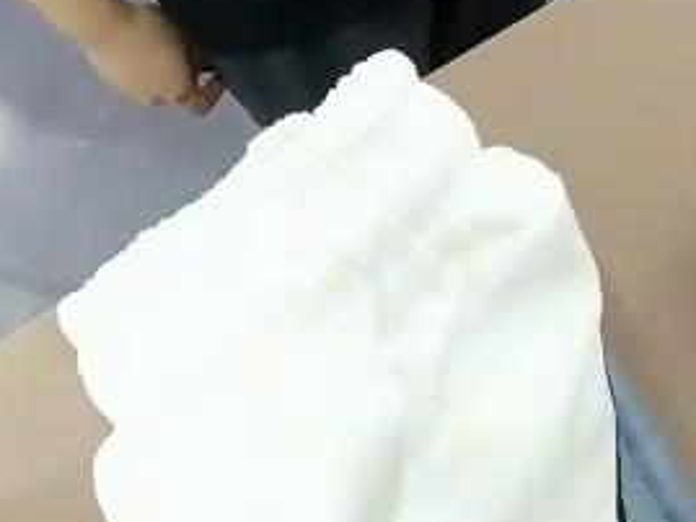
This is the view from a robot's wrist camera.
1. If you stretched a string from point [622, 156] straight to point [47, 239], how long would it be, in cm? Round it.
Roughly 138 cm.
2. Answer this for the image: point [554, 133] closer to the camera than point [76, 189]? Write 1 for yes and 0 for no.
1
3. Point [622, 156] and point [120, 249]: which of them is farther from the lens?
Point [120, 249] is the farther one.
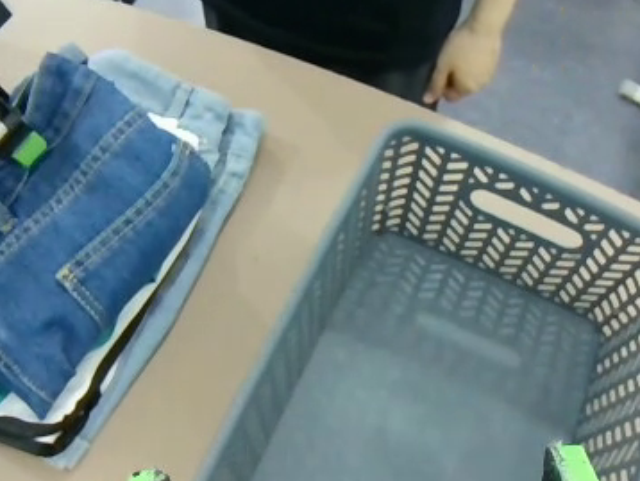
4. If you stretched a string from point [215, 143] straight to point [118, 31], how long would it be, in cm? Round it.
Roughly 21 cm.
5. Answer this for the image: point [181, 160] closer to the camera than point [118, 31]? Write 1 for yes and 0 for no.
1
